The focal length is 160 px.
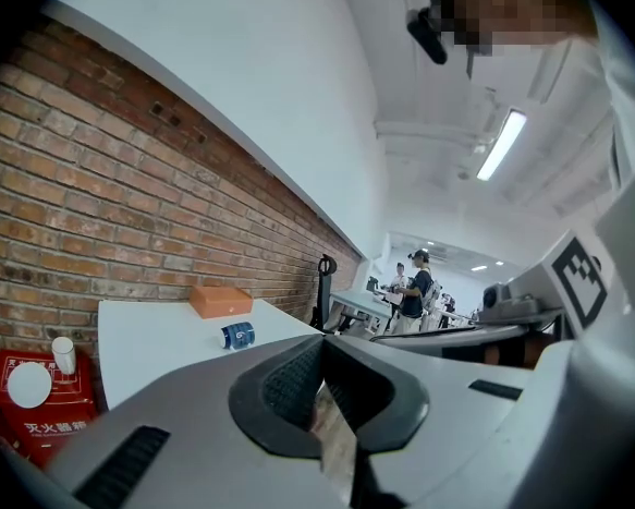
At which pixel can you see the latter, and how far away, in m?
[236,335], 0.419 m

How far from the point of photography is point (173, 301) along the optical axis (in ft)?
1.691

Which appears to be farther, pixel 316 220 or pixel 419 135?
pixel 419 135

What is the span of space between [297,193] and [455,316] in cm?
608.2

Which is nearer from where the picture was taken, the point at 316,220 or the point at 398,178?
the point at 316,220

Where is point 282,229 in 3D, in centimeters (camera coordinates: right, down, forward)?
(-21.6, -15.6, 100.3)

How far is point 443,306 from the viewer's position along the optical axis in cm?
444.9

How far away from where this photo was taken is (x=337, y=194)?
121.8 cm

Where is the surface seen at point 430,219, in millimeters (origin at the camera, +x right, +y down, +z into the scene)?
(2159, -671, 2749)

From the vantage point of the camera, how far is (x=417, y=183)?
2.822m

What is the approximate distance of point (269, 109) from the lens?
50.8 cm

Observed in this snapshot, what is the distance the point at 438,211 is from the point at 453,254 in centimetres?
299.4

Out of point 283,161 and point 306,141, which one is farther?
point 306,141

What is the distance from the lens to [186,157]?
1.446ft

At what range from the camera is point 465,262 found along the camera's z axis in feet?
14.301

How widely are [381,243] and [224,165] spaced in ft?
10.261

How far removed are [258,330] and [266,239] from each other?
497 mm

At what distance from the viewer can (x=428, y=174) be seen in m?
2.424
